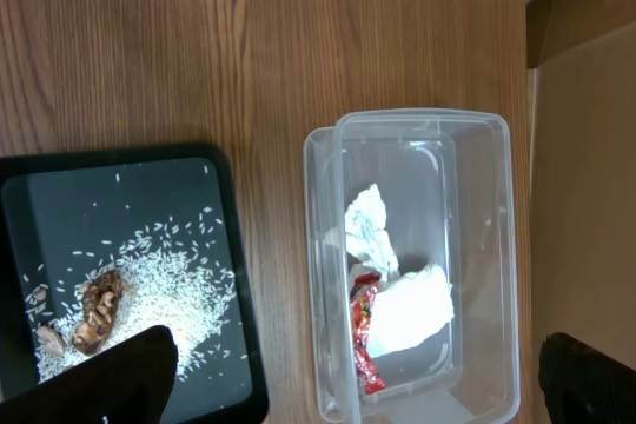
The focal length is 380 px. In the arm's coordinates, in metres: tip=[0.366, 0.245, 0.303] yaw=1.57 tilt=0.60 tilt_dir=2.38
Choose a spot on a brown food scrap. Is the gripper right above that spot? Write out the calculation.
Brown food scrap: at (104, 290)
Where the gripper would land: (224, 236)
Error right in the picture ~ -0.099 m
Error up in the picture ~ -0.041 m
Picture right, in the arm's axes = (cos(yaw), sin(yaw)) = (cos(1.57), sin(1.57)) = (0.001, 1.000)
Picture up, in the arm's axes = (-sin(yaw), cos(yaw)) = (-1.000, 0.001)
Move = error right * picture right + error up * picture up = -0.099 * (0.001, 1.000) + (-0.041) * (-1.000, 0.001) = (0.041, -0.099) m
New position = tip + move = (0.366, 0.245) + (0.041, -0.099) = (0.407, 0.146) m
Length of the move = sqrt(0.041**2 + (-0.099)**2) = 0.107 m
Lined up (within 0.02 m)? 0.107 >= 0.02, so no
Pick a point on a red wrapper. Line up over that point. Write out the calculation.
Red wrapper: at (368, 282)
Where the gripper would land: (224, 236)
Error right in the picture ~ 0.129 m
Error up in the picture ~ -0.043 m
Picture right, in the arm's axes = (cos(yaw), sin(yaw)) = (cos(1.57), sin(1.57)) = (0.001, 1.000)
Picture up, in the arm's axes = (-sin(yaw), cos(yaw)) = (-1.000, 0.001)
Move = error right * picture right + error up * picture up = 0.129 * (0.001, 1.000) + (-0.043) * (-1.000, 0.001) = (0.043, 0.129) m
New position = tip + move = (0.366, 0.245) + (0.043, 0.129) = (0.409, 0.374) m
Length of the move = sqrt(0.043**2 + 0.129**2) = 0.136 m
Lined up before moving (within 0.02 m)? 0.136 >= 0.02, so no
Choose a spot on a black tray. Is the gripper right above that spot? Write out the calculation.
Black tray: at (54, 205)
Where the gripper would land: (224, 236)
Error right in the picture ~ -0.136 m
Error up in the picture ~ 0.030 m
Picture right, in the arm's axes = (cos(yaw), sin(yaw)) = (cos(1.57), sin(1.57)) = (0.001, 1.000)
Picture up, in the arm's axes = (-sin(yaw), cos(yaw)) = (-1.000, 0.001)
Move = error right * picture right + error up * picture up = -0.136 * (0.001, 1.000) + 0.030 * (-1.000, 0.001) = (-0.030, -0.136) m
New position = tip + move = (0.366, 0.245) + (-0.030, -0.136) = (0.336, 0.109) m
Length of the move = sqrt((-0.030)**2 + (-0.136)**2) = 0.139 m
Lined up (within 0.02 m)? 0.139 >= 0.02, so no
